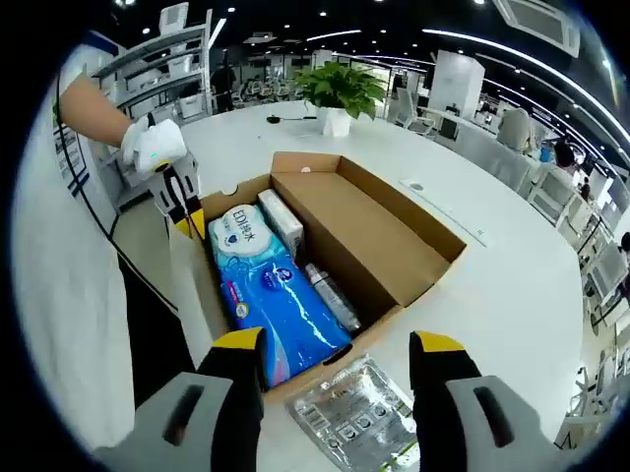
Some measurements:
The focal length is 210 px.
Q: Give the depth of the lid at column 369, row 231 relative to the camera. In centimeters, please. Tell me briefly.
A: Around 27.7 cm.
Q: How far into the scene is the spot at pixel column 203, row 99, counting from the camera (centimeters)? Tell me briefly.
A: Around 159.1 cm.
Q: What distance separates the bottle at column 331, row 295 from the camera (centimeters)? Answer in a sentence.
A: It's 25.1 cm away.
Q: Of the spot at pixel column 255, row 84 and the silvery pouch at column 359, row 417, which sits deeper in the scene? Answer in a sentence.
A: The spot at pixel column 255, row 84 sits farther back.
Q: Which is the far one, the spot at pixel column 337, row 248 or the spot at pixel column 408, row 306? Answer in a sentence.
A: That's the spot at pixel column 337, row 248.
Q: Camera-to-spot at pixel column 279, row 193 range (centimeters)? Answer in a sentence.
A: The depth is 33.3 cm.
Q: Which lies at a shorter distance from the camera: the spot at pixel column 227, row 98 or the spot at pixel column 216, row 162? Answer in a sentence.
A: Pretty sure it's the spot at pixel column 216, row 162.
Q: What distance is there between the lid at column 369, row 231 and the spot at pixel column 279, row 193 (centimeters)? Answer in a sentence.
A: My estimate is 16.4 cm.
